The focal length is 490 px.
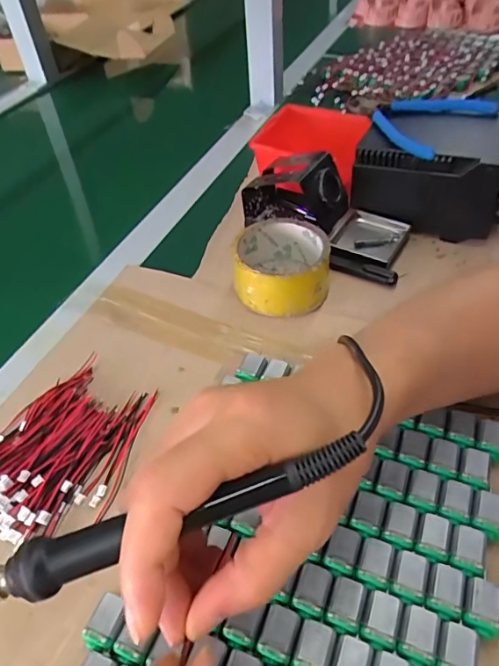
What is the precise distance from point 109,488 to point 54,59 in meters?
0.855

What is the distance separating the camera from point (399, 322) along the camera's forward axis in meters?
0.274

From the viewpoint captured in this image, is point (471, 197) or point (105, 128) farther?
point (105, 128)

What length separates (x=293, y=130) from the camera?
0.620 m

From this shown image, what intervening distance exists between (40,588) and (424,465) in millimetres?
235

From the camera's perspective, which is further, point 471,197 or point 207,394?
point 471,197

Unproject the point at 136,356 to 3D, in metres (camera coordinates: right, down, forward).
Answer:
(-0.095, 0.020, 0.414)

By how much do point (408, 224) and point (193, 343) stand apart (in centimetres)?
25.5

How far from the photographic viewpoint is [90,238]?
44.14 inches

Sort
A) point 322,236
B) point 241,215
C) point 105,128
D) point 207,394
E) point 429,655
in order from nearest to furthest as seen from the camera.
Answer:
point 207,394 → point 429,655 → point 322,236 → point 241,215 → point 105,128

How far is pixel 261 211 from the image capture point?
55.1cm

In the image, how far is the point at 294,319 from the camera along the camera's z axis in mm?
432

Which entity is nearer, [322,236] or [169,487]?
[169,487]

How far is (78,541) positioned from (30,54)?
3.086ft

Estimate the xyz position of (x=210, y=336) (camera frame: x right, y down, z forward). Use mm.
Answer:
(-34, 3, 429)

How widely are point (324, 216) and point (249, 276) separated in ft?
0.423

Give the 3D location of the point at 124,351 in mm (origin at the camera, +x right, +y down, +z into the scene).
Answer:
(-107, 15, 419)

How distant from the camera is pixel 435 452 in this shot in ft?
1.061

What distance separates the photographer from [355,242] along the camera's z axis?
19.39 inches

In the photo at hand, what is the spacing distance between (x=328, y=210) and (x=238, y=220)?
9.4cm

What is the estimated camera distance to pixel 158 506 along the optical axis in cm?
17.2

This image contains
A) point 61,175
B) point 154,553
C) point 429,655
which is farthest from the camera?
point 61,175

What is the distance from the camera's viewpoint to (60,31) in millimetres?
1044
